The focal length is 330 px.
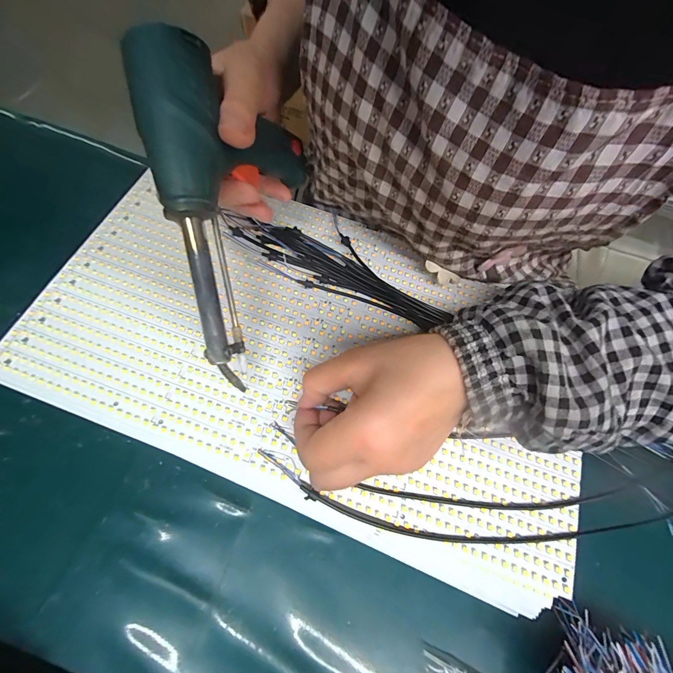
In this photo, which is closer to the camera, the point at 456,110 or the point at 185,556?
the point at 456,110

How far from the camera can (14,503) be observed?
0.23 m

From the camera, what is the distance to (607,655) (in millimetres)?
187

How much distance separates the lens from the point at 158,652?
0.20 m

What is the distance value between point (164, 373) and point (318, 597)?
0.623 feet

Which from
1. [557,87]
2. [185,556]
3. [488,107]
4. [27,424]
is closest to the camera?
[557,87]

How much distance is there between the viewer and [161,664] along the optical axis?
20.3 centimetres

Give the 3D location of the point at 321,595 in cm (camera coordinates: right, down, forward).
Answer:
(-1.0, 17.6, 22.1)

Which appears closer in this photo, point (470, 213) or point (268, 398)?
point (470, 213)

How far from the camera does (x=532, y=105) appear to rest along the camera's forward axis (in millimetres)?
155

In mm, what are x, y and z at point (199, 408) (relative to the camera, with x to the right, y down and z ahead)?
(-98, 52, 240)

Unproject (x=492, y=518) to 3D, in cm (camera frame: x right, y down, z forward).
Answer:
(10.5, 12.3, 21.8)

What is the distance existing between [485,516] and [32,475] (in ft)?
1.05

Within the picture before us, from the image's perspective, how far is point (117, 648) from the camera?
0.668 ft

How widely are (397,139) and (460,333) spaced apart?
0.12 m

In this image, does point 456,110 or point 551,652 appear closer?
point 456,110

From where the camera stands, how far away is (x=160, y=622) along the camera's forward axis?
21.0 centimetres

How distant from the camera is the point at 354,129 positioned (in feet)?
0.69

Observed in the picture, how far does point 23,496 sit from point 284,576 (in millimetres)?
189

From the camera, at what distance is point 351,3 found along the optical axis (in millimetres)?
180

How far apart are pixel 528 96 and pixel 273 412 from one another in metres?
0.23

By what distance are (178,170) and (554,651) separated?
37.2 centimetres

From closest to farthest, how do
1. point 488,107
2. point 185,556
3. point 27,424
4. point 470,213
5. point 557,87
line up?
point 557,87
point 488,107
point 470,213
point 185,556
point 27,424
